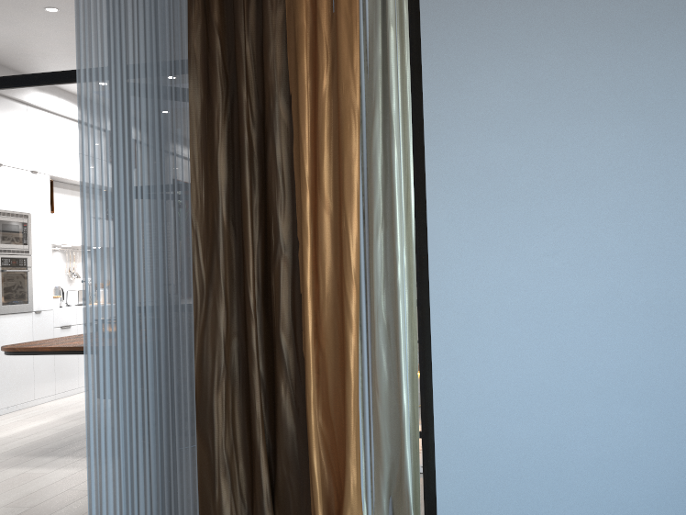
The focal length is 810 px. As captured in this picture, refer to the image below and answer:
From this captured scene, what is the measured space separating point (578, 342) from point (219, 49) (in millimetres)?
1694

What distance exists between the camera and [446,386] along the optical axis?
2.99 metres

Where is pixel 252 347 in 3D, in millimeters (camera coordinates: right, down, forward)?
(-329, 327, 2954)

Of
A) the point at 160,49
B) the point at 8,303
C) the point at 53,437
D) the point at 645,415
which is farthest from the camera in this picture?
the point at 8,303

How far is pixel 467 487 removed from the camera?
2966 mm

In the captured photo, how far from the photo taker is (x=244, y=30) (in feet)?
9.90

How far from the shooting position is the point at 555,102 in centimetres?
292

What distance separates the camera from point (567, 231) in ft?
9.54

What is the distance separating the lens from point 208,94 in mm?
3030

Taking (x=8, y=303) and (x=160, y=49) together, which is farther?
(x=8, y=303)

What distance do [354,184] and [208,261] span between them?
1.98ft

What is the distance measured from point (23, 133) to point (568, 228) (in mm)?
6771

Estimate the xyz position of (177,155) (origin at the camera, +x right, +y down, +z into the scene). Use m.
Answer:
(-0.64, -0.40, 3.16)

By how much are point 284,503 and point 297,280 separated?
0.82 m

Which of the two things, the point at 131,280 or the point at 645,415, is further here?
the point at 131,280

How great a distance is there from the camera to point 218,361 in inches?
116

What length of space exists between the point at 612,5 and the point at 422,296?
127 cm

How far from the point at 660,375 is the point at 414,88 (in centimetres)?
142

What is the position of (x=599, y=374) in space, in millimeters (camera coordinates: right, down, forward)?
(907, 412, 2877)

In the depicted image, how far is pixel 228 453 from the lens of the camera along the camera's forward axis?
9.67 ft

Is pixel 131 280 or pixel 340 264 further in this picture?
pixel 131 280

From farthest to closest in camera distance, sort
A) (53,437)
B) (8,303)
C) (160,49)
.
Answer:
(8,303)
(53,437)
(160,49)

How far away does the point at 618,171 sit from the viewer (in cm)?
288
